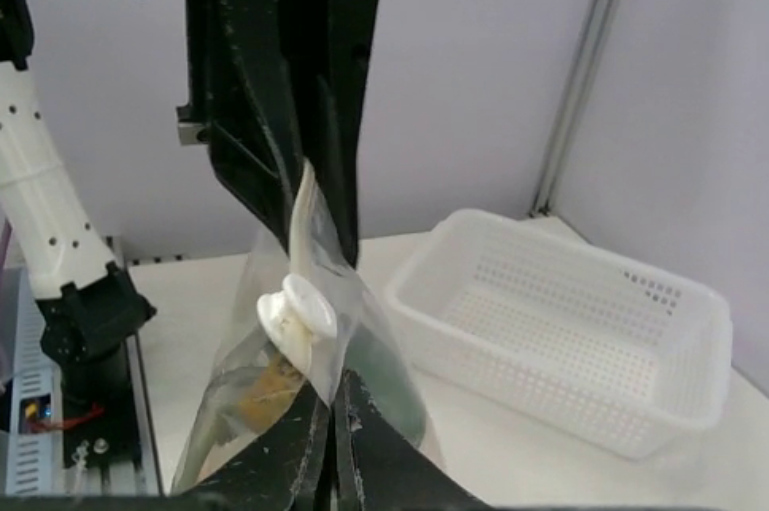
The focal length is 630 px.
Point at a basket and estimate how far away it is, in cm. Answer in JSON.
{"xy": [564, 330], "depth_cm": 80.7}
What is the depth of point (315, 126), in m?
0.25
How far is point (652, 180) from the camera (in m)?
0.89
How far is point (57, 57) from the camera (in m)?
0.72
